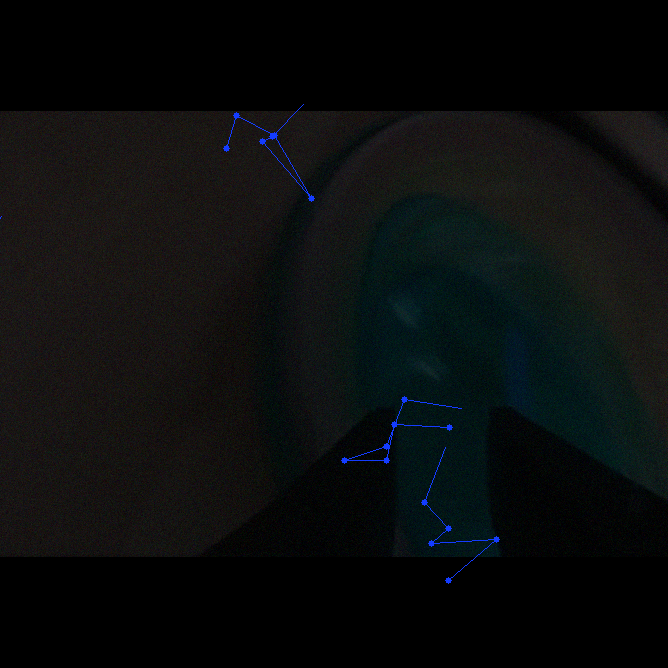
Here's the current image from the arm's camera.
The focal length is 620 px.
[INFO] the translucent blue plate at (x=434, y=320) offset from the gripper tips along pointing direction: 8.7 centimetres.
